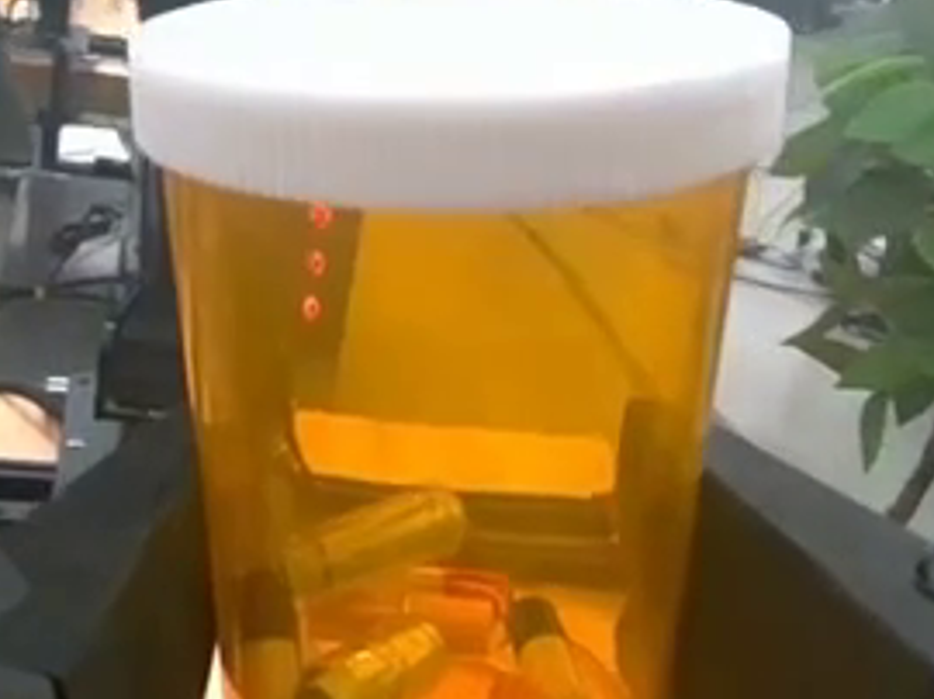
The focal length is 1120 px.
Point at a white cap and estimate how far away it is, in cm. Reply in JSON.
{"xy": [458, 84], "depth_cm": 6.9}
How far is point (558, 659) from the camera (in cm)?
8.4
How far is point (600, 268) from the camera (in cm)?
7.2
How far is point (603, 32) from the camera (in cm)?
8.1
